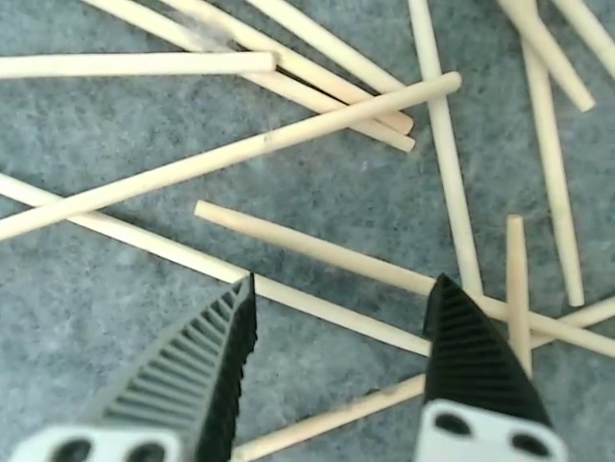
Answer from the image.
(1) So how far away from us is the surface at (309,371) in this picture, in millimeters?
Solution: Somewhere near 158 mm.
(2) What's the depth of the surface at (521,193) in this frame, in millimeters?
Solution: I'd estimate 153 mm.
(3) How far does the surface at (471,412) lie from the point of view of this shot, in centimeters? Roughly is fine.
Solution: 8 cm or so.
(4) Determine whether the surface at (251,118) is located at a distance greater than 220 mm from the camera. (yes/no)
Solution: no
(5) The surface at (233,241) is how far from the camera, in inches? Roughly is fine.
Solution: Roughly 6 in from the viewpoint.
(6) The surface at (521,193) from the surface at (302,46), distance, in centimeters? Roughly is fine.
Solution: Approximately 9 cm.
